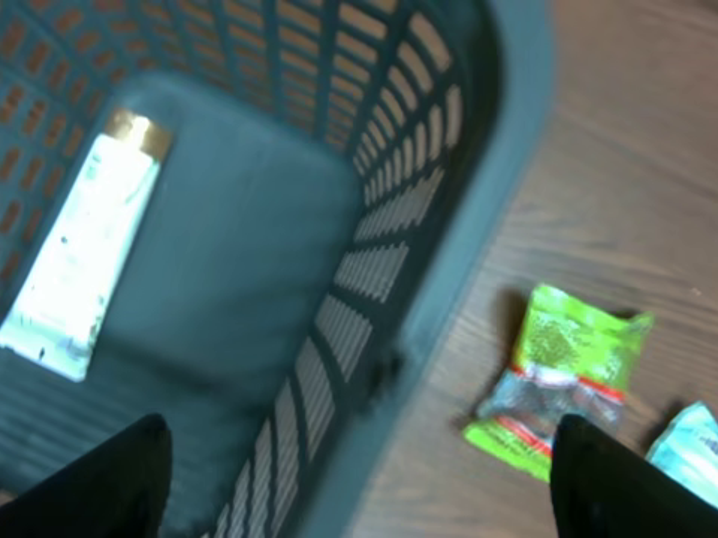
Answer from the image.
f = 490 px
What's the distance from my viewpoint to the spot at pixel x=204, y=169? 40.5 centimetres.
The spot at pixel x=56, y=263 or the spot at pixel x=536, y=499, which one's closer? The spot at pixel x=56, y=263.
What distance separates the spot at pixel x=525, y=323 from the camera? 41.0 centimetres.
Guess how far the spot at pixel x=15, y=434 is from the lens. 38.6 centimetres.
